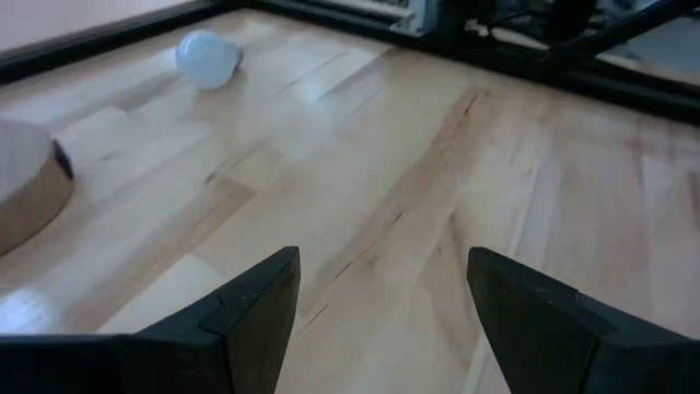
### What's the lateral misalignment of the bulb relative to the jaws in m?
left by 0.170

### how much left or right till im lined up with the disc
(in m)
left by 0.226

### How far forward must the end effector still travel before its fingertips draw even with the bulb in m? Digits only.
0.320

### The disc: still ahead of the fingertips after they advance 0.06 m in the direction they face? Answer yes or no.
Yes

